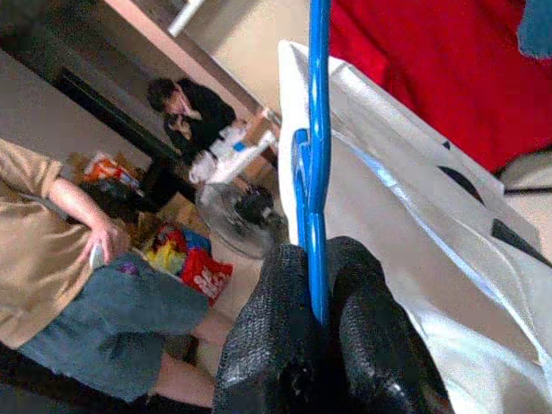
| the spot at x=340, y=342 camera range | 0.064 m |
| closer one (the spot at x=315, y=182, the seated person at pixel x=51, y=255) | the spot at x=315, y=182 |
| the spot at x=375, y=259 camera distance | 0.081 m |
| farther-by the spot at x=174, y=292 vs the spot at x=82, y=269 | 0.144 m |
